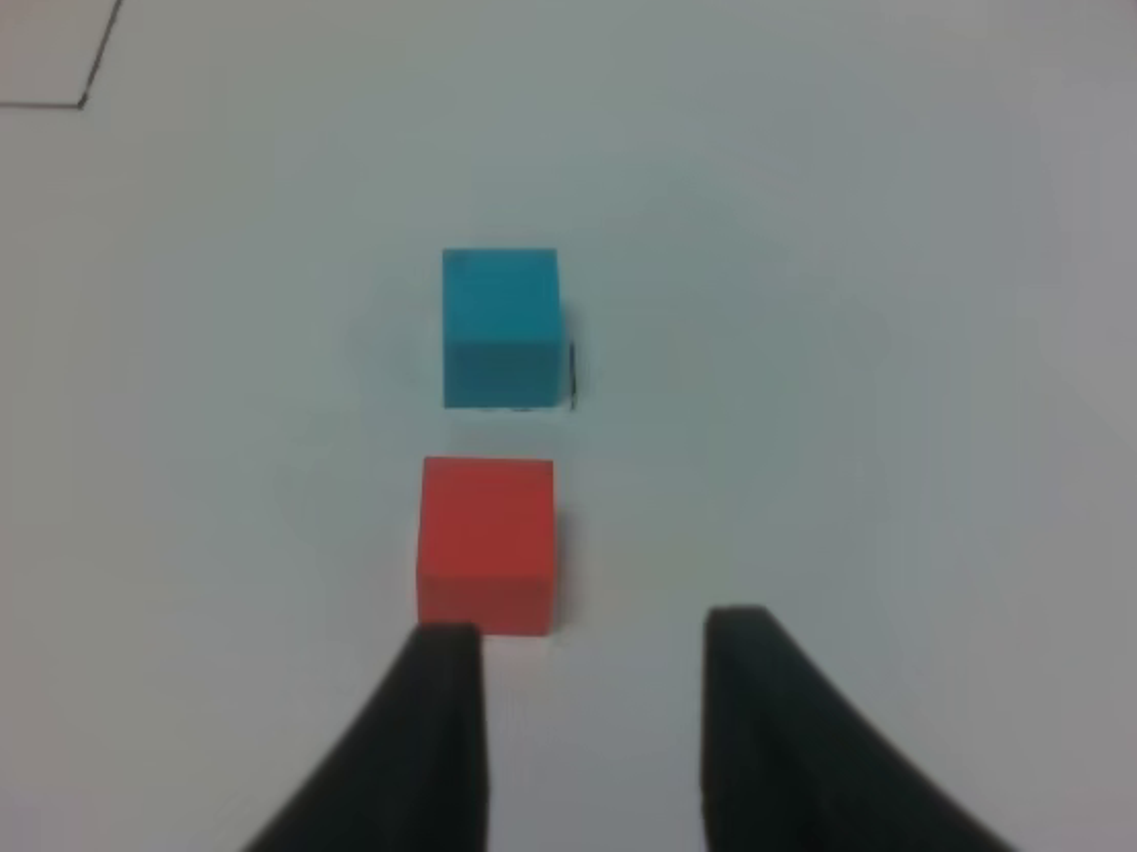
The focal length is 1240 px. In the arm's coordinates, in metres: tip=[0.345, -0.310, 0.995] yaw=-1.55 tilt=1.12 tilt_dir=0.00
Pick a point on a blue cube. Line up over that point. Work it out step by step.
Blue cube: at (498, 322)
Spot straight below the gripper: below the image
Error right in the image ≈ 0.002 m
Error up in the image ≈ 0.229 m
Image right, in the arm's axes = (cos(yaw), sin(yaw)) = (cos(-1.55), sin(-1.55)) = (0.021, -1.000)
Image up, in the arm's axes = (-sin(yaw), cos(yaw)) = (1.000, 0.021)
Move = error right · image right + error up · image up = 0.002 · (0.021, -1.000) + 0.229 · (1.000, 0.021) = (0.229, 0.003) m
New position = tip + move = (0.345, -0.310) + (0.229, 0.003) = (0.574, -0.307) m
Distance to move = √(0.229² + 0.003²) = 0.229 m
Lined up to begin with (within 0.02 m)? 0.229 ≥ 0.02, so no
